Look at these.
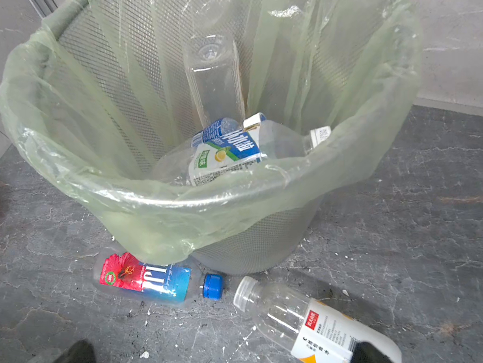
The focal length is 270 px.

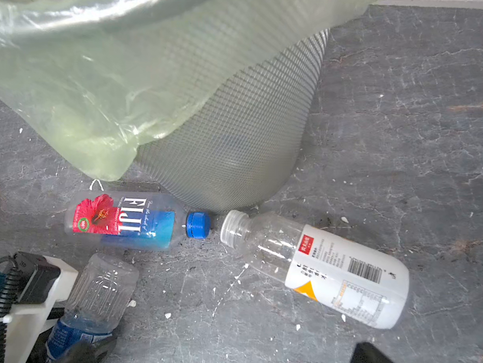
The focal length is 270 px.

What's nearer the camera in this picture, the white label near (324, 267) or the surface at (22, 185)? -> the white label near (324, 267)
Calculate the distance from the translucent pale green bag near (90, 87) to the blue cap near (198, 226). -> 8.3 inches
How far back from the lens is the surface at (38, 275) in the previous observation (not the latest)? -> 16.1 inches
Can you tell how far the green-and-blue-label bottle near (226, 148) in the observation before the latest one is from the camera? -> 9.6 inches
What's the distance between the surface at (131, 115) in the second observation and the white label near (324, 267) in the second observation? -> 8.2 inches
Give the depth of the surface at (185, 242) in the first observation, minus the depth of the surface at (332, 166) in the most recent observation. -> -7.3 inches
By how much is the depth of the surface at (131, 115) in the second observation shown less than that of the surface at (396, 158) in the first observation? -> 12.8 inches
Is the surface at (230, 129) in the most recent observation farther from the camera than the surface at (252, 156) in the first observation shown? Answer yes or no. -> no
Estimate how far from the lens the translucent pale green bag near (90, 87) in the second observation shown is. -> 4.4 inches
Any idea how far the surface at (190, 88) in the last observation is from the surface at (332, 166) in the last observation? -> 10.8 inches
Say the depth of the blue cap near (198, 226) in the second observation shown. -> 12.0 inches
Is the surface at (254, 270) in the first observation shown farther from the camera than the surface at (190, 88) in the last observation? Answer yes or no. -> yes
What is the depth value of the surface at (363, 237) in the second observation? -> 12.6 inches
